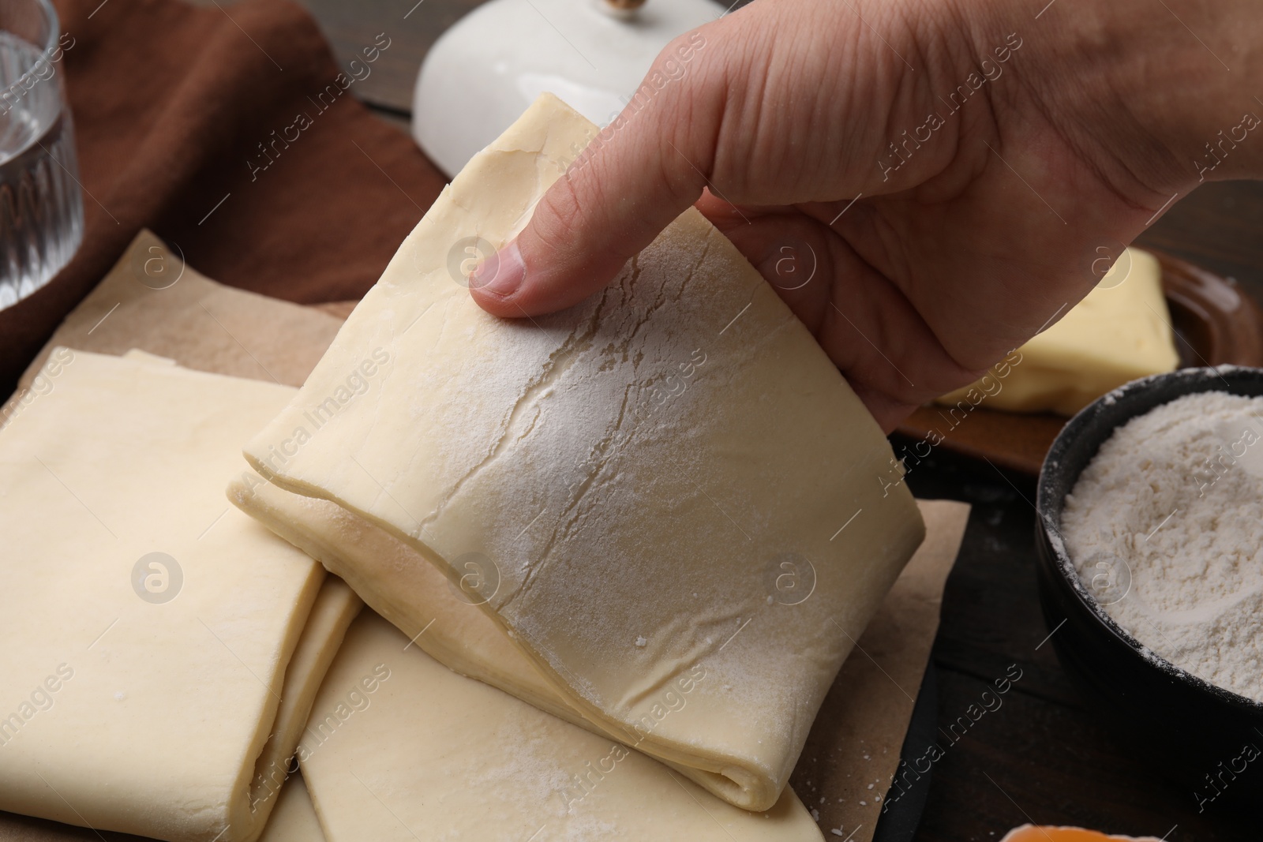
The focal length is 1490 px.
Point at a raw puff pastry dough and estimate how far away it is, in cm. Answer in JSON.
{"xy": [614, 473], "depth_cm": 32.4}
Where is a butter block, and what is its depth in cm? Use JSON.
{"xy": [1088, 347], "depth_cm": 43.7}
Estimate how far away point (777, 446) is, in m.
0.347
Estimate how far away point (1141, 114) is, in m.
0.339
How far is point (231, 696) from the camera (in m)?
0.323
